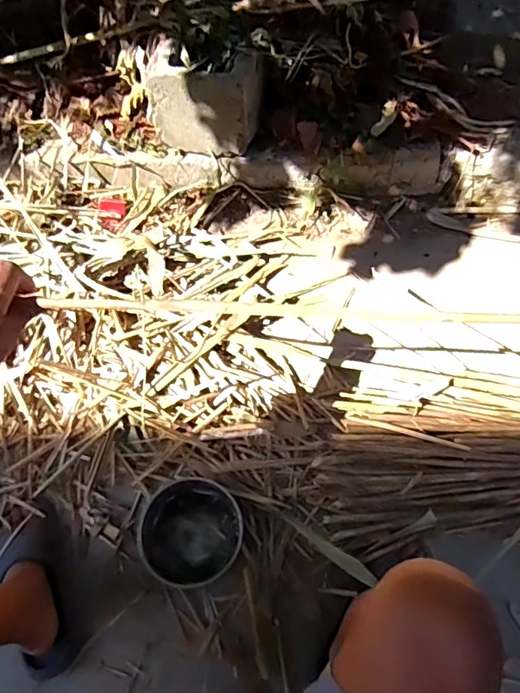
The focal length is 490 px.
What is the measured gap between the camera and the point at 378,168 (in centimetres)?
111.9

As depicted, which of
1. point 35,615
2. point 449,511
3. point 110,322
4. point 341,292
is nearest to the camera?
point 35,615

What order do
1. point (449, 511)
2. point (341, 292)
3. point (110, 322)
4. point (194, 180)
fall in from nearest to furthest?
point (449, 511), point (110, 322), point (341, 292), point (194, 180)

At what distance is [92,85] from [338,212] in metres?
0.66

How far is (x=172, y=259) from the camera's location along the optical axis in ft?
3.49

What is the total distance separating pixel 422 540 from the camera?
811 millimetres

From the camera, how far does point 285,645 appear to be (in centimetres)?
77.3

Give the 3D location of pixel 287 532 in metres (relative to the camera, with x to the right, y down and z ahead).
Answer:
(0.046, 0.313, 0.830)

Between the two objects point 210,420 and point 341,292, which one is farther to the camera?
point 341,292

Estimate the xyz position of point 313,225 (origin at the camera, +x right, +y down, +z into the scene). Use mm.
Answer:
(125, -281, 1148)

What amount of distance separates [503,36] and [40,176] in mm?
1109

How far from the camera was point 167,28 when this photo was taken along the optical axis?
1029 mm

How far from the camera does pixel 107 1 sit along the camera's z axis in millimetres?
1071

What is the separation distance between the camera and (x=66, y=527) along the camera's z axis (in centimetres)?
84.2

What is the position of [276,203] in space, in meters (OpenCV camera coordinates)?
(0.038, -0.336, 1.159)

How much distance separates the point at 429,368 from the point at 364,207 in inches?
16.79

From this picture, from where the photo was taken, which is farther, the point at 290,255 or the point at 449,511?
the point at 290,255

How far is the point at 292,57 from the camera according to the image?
1077 millimetres

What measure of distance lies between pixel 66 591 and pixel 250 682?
326 mm

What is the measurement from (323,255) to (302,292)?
112mm

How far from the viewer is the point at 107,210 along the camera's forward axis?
1.10 meters

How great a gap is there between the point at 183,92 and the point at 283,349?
55.9cm

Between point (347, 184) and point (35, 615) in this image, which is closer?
point (35, 615)
